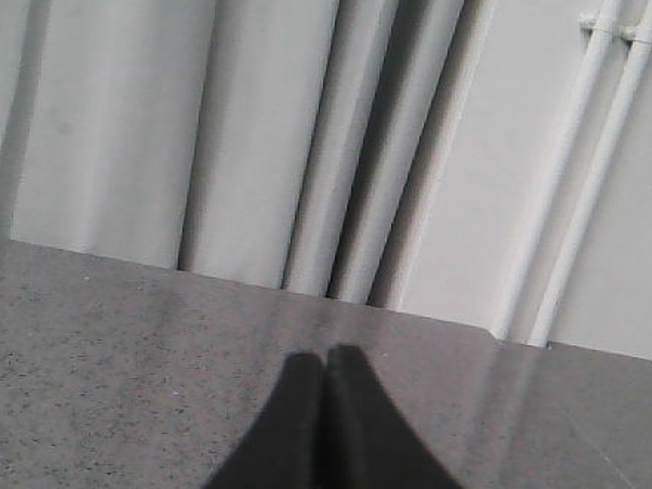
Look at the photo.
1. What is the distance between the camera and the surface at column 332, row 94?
715 millimeters.
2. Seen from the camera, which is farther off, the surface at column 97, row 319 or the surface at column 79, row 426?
The surface at column 97, row 319.
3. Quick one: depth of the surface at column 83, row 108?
712 millimeters.
